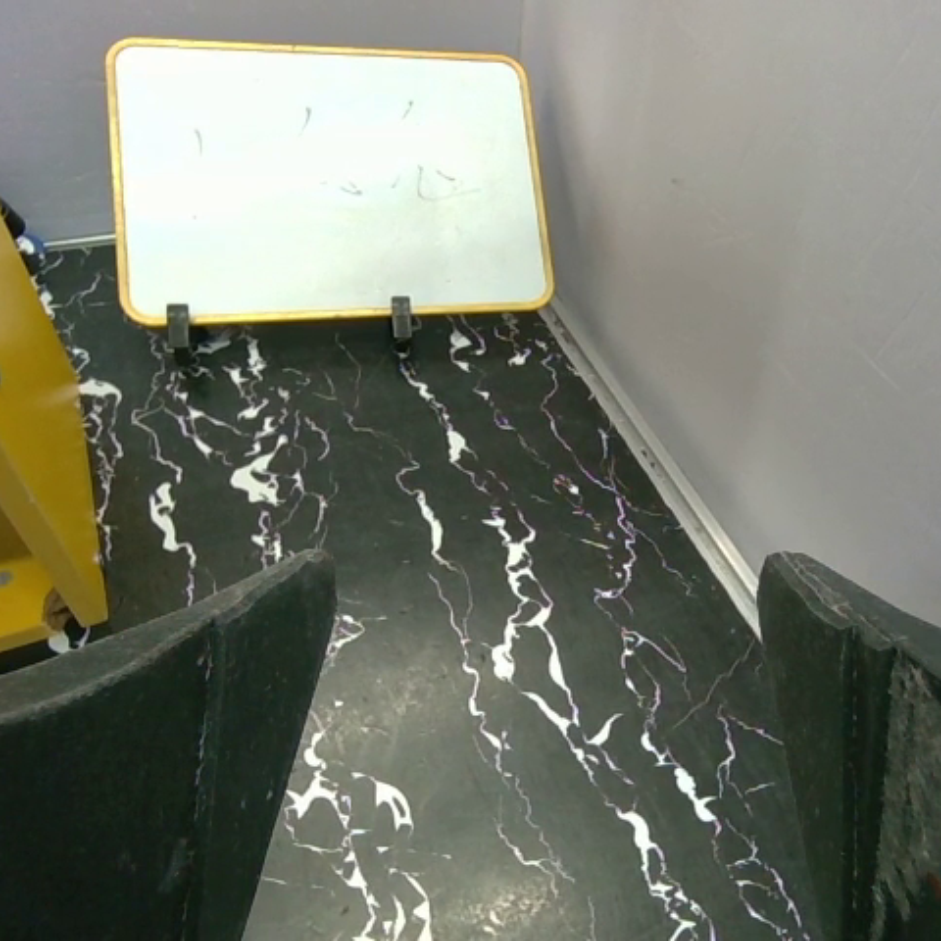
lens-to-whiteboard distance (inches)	21.7
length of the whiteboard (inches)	11.6
